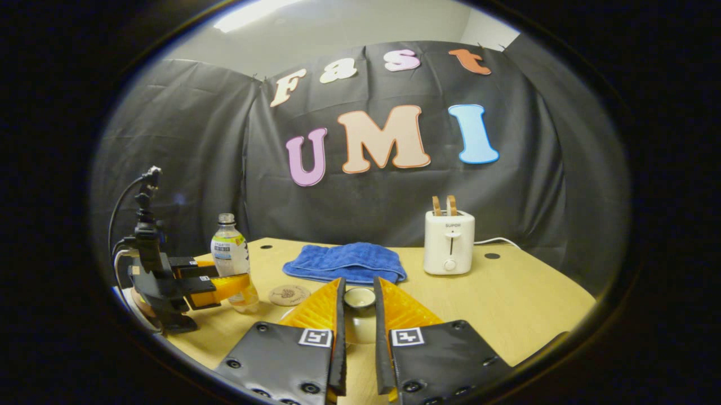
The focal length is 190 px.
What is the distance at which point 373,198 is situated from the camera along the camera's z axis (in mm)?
762

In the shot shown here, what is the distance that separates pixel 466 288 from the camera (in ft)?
1.045

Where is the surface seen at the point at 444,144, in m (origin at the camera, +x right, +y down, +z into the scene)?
(0.332, -0.283, 0.631)

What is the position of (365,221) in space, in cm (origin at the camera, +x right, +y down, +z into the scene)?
(1.5, 7.4, 78.3)

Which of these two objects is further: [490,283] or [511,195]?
[511,195]

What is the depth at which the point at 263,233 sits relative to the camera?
3.099 ft

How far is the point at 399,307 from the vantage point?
9.1 cm

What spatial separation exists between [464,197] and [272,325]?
0.711 metres

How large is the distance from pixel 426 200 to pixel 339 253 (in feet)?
1.356

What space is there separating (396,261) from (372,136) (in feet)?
1.924

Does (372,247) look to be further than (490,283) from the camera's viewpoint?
Yes

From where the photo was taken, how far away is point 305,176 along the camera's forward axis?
861 mm

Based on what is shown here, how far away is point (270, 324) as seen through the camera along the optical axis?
61mm

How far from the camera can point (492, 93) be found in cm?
48.9

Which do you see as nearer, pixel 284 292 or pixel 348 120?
pixel 284 292

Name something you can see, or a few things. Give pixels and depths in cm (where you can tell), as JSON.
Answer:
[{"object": "white toaster", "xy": [448, 242], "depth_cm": 38.1}, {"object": "teacup lid", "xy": [359, 297], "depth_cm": 11.4}, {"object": "wooden table", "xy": [507, 304]}, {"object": "folded blue towel", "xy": [345, 262], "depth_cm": 44.6}, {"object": "round coaster", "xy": [288, 294], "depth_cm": 32.8}]

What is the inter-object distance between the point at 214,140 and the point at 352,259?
1.211 metres

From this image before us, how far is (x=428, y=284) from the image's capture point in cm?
36.8
